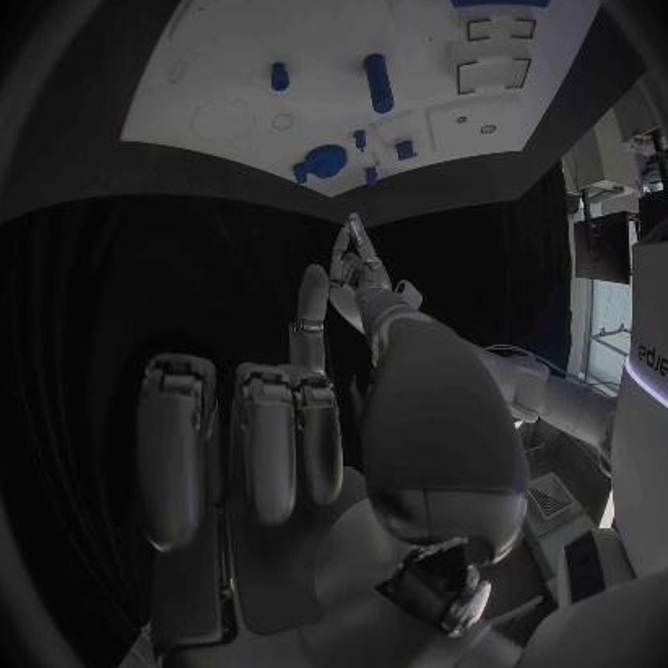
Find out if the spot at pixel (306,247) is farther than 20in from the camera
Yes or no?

yes

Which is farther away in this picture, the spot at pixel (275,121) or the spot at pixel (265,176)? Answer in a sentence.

That would be the spot at pixel (265,176).

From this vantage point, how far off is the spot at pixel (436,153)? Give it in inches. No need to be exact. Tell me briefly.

12in, roughly.

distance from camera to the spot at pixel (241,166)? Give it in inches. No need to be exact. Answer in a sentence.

I'd estimate 10in.

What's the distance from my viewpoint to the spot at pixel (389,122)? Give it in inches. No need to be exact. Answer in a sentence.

The depth is 8in.

